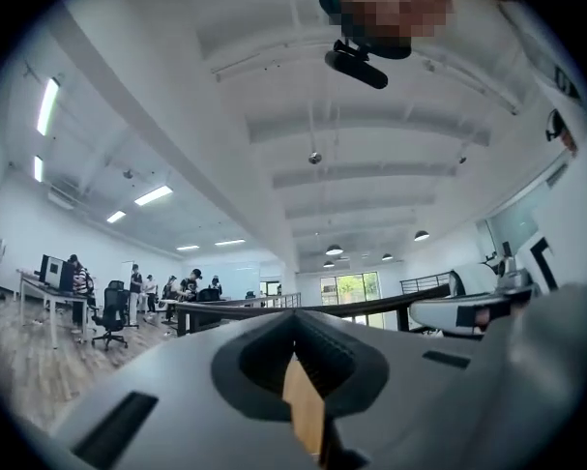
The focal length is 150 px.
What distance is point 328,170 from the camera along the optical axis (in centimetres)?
322.2

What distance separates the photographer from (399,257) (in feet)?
19.294

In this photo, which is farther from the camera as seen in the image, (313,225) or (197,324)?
(313,225)

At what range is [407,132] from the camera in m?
2.110

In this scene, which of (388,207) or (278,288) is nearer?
(388,207)

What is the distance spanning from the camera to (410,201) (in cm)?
399.5

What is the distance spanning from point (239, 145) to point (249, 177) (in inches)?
19.98

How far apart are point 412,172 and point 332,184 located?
2.141 metres

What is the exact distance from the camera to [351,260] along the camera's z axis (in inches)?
246.99

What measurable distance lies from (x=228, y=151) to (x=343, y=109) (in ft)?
6.256

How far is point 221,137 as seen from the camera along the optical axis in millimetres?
1425

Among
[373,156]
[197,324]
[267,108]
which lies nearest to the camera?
[197,324]

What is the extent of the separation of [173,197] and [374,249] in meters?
7.688

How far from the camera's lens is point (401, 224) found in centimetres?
475.8

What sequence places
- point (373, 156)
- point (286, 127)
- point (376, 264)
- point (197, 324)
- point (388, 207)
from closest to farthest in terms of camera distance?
point (197, 324) < point (286, 127) < point (373, 156) < point (388, 207) < point (376, 264)

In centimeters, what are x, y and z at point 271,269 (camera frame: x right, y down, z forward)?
(-84.3, 130.7, 538.0)

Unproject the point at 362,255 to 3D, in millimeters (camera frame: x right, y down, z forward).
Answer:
(3134, 940, 6254)

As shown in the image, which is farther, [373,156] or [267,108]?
[373,156]

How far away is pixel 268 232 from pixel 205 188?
177.8 centimetres

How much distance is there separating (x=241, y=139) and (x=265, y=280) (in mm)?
4644

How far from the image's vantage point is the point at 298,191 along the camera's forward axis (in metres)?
3.720

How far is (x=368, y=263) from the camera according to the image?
612.2cm

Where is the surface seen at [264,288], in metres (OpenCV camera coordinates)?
(-1.092, 2.031, 5.222)
